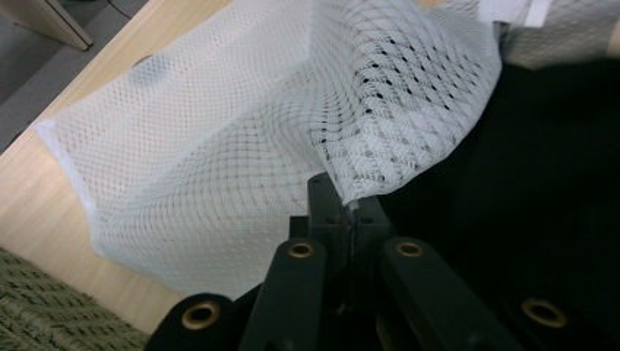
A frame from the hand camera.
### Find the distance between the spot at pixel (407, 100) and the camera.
Roughly 10.3 centimeters from the viewpoint.

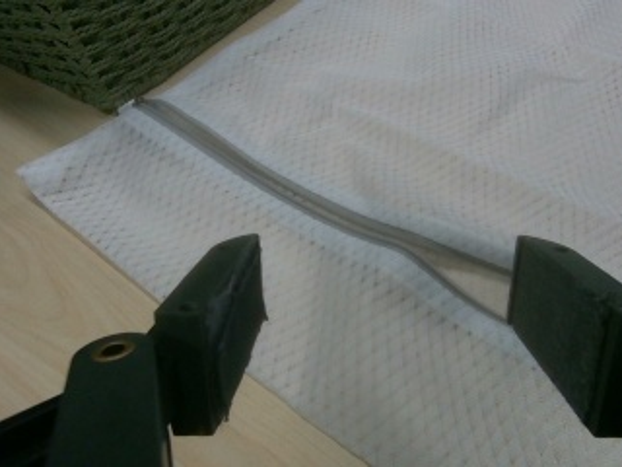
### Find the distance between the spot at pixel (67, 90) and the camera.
Roughly 30.3 centimeters from the viewpoint.

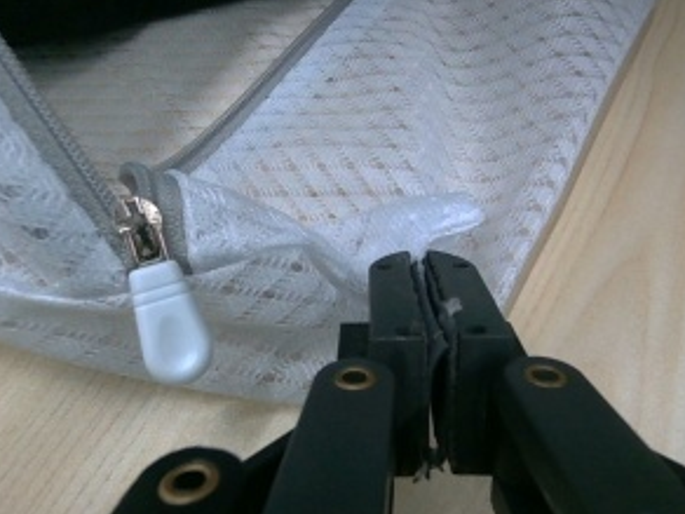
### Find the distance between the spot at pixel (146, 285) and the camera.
Roughly 8.0 centimeters from the viewpoint.

